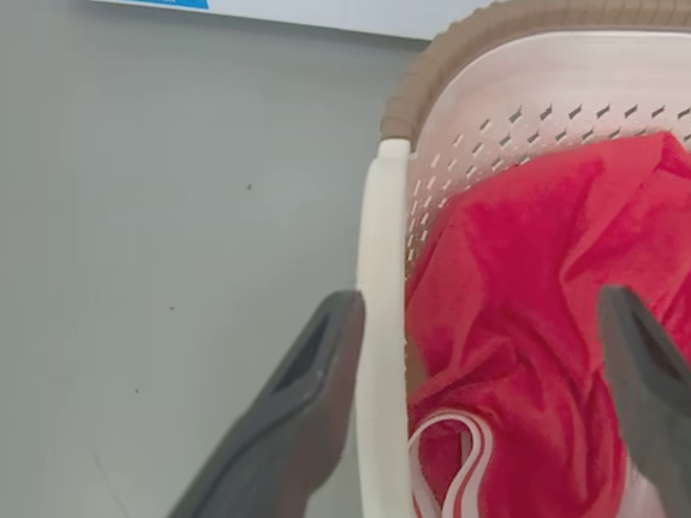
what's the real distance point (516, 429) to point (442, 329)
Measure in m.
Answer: That's roughly 0.047 m.
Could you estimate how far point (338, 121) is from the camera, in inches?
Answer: Point (338, 121) sits about 12.6 in away.
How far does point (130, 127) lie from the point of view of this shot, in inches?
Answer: Point (130, 127) sits about 12.7 in away.
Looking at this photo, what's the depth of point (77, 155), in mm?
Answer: Close to 319 mm.
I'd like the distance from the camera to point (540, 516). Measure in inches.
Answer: Maybe 8.1 in.
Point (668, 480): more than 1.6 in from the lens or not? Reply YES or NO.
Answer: YES
